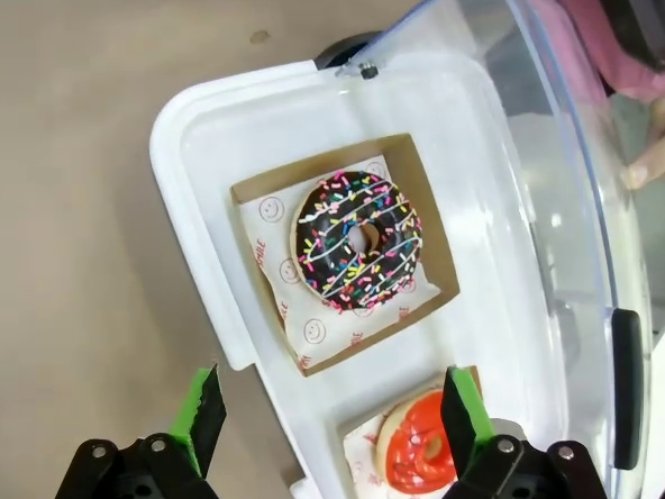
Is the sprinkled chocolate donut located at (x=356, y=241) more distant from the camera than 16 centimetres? Yes
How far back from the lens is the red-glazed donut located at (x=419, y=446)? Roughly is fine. Approximately 28 centimetres
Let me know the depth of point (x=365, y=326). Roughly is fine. Approximately 29 centimetres
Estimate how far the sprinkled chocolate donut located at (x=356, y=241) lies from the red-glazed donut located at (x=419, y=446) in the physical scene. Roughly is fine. Approximately 17 centimetres
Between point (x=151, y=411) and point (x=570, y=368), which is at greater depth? Point (x=570, y=368)
